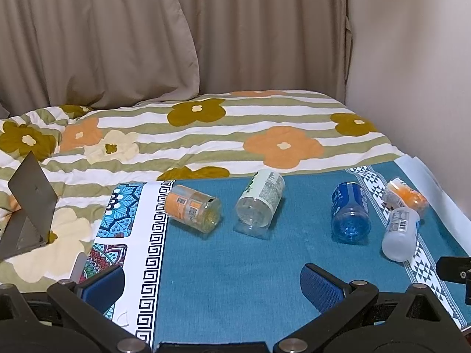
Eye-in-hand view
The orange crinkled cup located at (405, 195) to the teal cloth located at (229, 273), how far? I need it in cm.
33.3
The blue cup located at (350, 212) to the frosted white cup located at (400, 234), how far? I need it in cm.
8.6
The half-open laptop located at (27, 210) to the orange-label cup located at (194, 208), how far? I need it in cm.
50.5
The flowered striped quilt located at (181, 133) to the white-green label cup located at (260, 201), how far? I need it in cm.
72.4
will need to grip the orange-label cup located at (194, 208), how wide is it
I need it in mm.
57
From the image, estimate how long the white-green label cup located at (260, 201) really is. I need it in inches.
3.9
